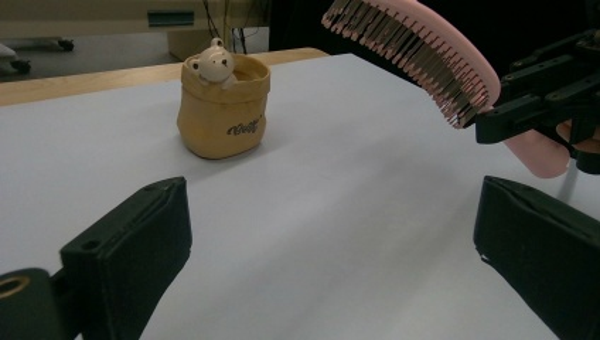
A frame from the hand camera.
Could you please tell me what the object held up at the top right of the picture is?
It is a hairbrush.
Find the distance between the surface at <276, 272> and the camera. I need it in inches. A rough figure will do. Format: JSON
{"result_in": 8}
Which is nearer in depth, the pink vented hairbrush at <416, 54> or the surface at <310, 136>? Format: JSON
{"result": "pink vented hairbrush at <416, 54>"}
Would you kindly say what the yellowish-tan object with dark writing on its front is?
A sack-shaped pot
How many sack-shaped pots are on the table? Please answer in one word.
One
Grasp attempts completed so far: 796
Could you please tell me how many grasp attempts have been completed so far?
So far, 796 grasp attempts have been completed.
